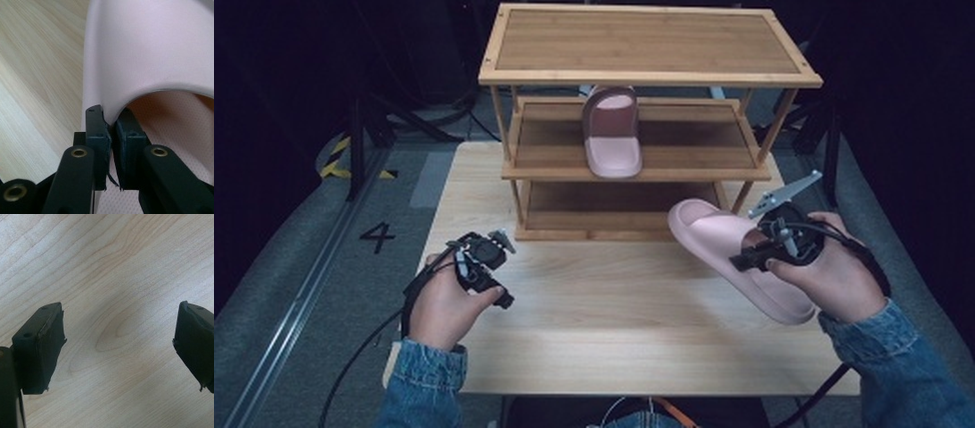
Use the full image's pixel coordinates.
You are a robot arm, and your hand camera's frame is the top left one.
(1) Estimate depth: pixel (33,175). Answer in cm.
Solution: 26.4 centimeters
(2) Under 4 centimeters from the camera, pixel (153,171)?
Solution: no
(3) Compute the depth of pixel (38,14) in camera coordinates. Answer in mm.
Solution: 312 millimeters
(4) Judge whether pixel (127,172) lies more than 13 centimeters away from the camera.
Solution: no
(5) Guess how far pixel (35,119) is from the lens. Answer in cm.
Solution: 28.0 centimeters
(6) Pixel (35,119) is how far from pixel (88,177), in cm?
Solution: 24.2 centimeters
